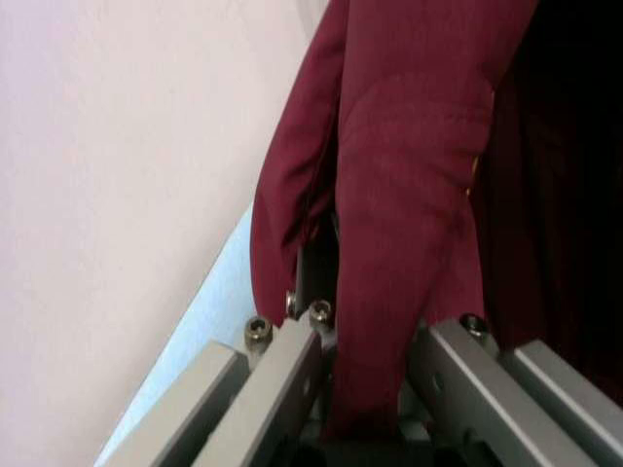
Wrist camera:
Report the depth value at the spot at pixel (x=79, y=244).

36.7 centimeters.

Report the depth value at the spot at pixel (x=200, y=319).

43.6 centimeters.

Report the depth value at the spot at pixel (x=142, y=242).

43.0 centimeters.

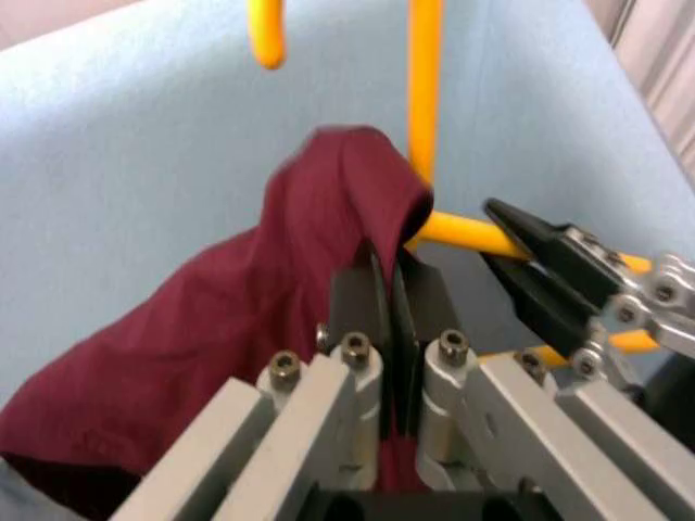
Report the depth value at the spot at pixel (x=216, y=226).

51.7 centimeters.

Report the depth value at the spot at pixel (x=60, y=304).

46.3 centimeters.

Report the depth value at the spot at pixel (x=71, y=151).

38.9 centimeters.

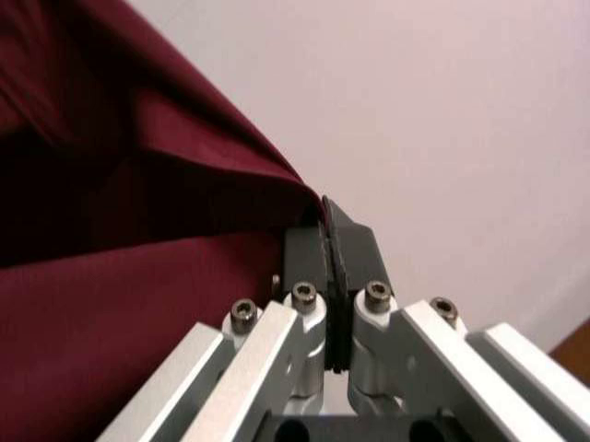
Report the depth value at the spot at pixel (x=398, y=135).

50.9 centimeters.

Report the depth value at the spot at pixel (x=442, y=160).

50.6 centimeters.

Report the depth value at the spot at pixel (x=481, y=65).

49.7 centimeters.

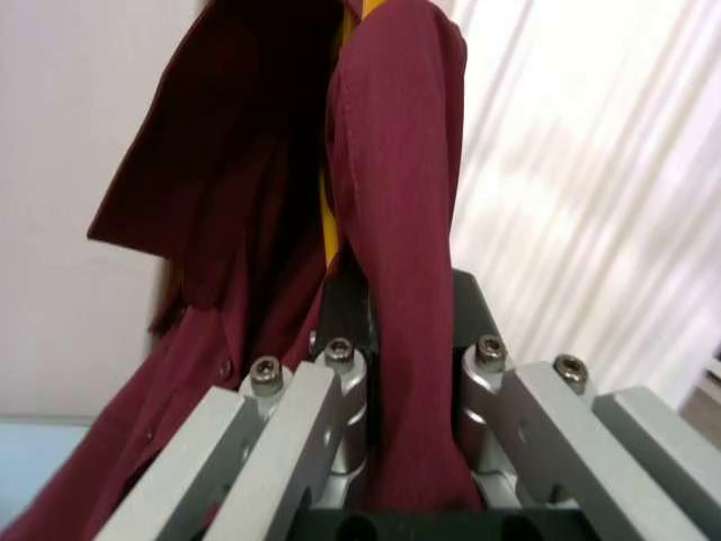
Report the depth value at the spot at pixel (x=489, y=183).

54.1 centimeters.

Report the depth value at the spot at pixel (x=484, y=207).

54.7 centimeters.

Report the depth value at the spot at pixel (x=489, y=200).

54.1 centimeters.

